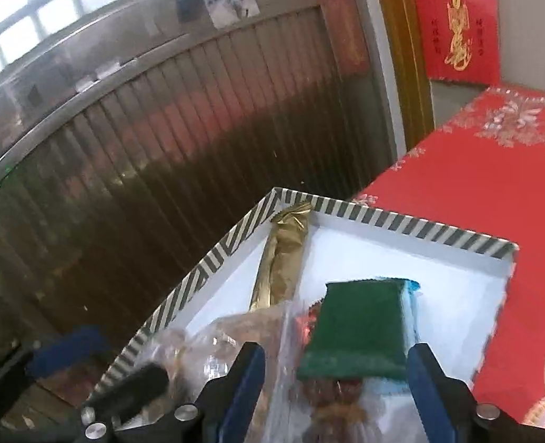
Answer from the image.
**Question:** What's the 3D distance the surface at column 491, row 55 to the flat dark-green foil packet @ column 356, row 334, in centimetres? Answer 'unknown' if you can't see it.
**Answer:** 58.3

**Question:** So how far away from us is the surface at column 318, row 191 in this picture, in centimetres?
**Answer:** 59.7

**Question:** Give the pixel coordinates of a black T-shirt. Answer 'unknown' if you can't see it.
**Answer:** unknown

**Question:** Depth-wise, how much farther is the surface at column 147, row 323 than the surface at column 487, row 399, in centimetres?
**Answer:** 10.2

